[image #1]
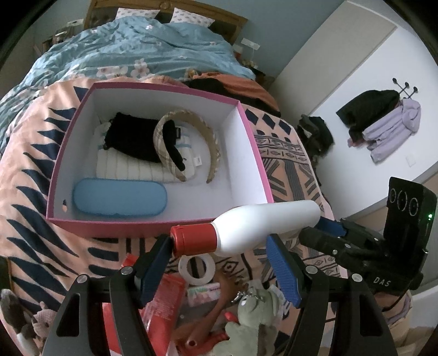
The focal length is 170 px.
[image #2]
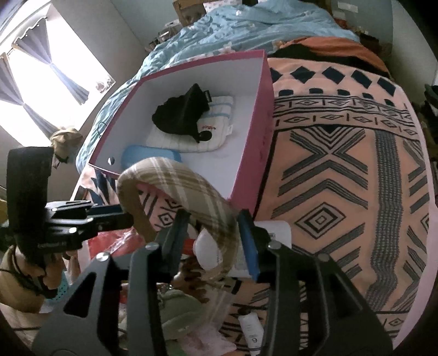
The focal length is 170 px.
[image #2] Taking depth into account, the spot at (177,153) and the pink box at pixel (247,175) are 16 centimetres apart.
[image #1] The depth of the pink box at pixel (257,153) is 26 centimetres.
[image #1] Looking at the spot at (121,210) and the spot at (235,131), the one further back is the spot at (235,131).
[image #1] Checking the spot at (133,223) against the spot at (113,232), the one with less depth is the spot at (133,223).
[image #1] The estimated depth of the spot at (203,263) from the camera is 25 centimetres.
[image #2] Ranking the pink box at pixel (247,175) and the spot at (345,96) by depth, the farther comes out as the spot at (345,96).
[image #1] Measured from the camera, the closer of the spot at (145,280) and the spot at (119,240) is the spot at (145,280).
